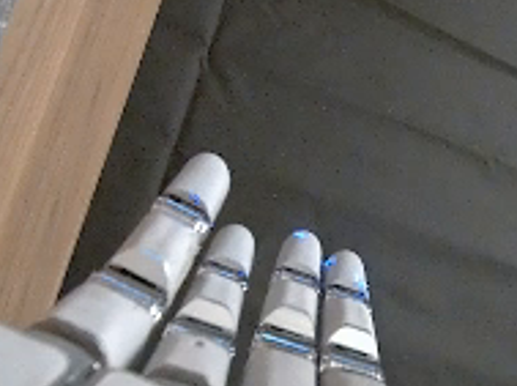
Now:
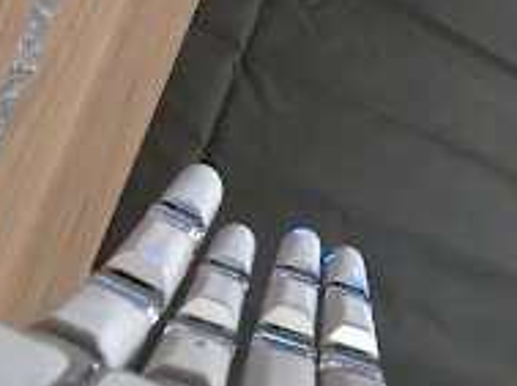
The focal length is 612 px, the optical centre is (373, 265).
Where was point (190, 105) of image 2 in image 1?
[157, 103]
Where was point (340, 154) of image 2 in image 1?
[310, 145]
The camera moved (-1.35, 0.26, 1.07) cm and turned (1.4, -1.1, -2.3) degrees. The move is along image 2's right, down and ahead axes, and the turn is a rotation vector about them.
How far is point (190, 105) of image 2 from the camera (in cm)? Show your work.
Same point in image 1: (157, 103)
Lens distortion: small, but non-square pixels can throw off triangulation
Depth by eye ≈ 52.9 cm
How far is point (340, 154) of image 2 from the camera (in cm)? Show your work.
Same point in image 1: (310, 145)
Lens distortion: small, but non-square pixels can throw off triangulation
Depth by eye ≈ 55.5 cm
